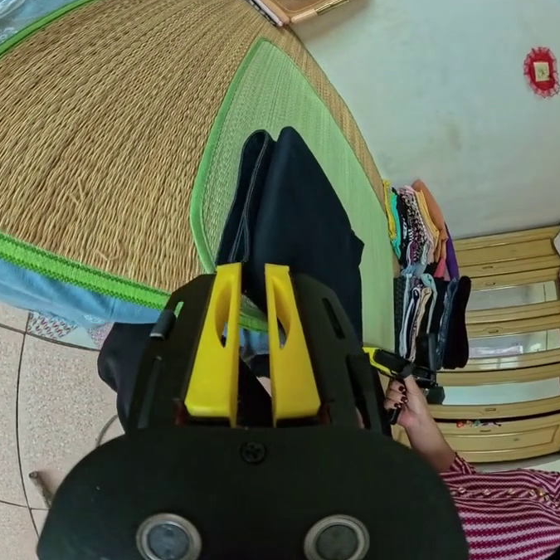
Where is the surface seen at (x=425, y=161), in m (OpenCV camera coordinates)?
(0.762, -0.598, 0.988)

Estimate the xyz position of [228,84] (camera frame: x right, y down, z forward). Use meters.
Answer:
(-0.072, -0.307, 0.282)

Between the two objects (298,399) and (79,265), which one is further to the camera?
(79,265)

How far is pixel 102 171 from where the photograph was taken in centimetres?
13.7

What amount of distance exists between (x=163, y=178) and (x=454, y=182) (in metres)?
1.475

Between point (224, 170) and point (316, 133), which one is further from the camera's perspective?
point (316, 133)

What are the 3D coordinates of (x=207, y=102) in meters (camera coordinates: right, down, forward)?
(-0.090, -0.235, 0.245)

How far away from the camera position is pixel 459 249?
150.0 centimetres

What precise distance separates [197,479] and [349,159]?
2.821 ft

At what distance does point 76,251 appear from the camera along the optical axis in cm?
11.8

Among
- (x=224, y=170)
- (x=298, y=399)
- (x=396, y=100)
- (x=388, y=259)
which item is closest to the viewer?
(x=298, y=399)

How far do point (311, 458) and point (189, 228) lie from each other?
20.5 centimetres

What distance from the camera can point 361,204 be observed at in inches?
30.07

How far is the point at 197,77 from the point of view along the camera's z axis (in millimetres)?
229

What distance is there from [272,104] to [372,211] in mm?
633

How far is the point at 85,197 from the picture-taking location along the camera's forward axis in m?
0.125

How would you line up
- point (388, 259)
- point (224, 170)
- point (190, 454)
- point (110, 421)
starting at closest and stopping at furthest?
1. point (190, 454)
2. point (224, 170)
3. point (110, 421)
4. point (388, 259)

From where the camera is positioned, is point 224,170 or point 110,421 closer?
point 224,170

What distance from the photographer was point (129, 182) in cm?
15.7

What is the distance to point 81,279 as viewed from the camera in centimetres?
11.9

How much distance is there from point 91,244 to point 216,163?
176 mm

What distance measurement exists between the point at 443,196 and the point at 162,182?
5.039 ft

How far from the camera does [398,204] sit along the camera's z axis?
1.137 meters
